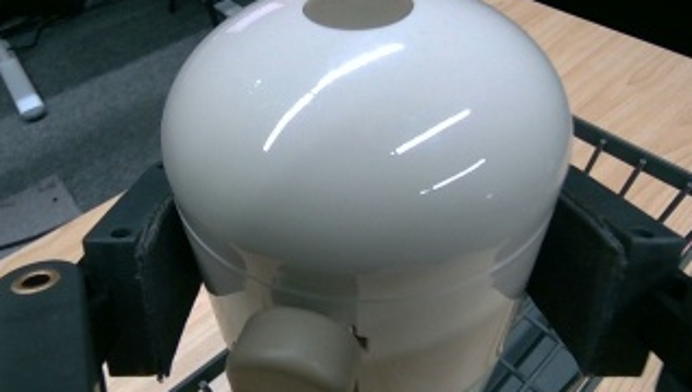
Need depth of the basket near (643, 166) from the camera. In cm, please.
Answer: Roughly 22.4 cm from the viewpoint.
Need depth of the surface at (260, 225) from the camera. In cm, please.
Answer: Roughly 6.1 cm from the viewpoint.
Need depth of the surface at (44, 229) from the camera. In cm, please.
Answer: Roughly 111.3 cm from the viewpoint.
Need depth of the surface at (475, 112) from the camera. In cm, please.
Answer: Roughly 6.2 cm from the viewpoint.
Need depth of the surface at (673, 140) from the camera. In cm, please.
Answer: Roughly 37.9 cm from the viewpoint.
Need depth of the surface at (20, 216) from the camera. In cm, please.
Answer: Roughly 113.7 cm from the viewpoint.
